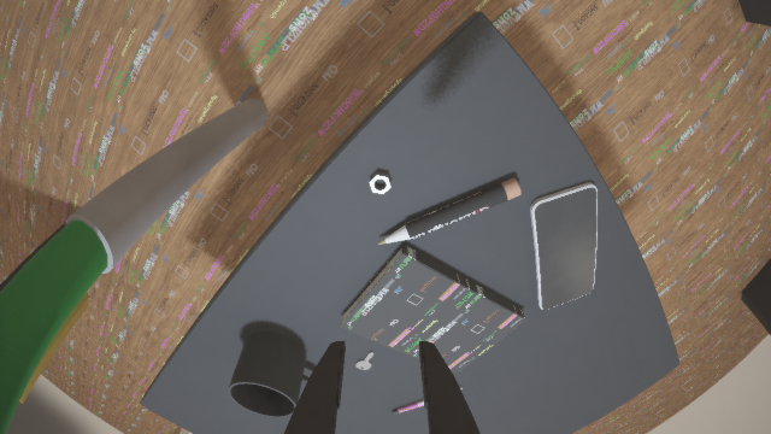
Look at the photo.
jaw tip to the phone distance: 260 mm
jaw tip to the key distance: 308 mm
jaw tip to the nut distance: 169 mm
jaw tip to the mug distance: 271 mm
jaw tip to the pen at [408, 406] distance: 418 mm
jaw tip to the book distance: 218 mm
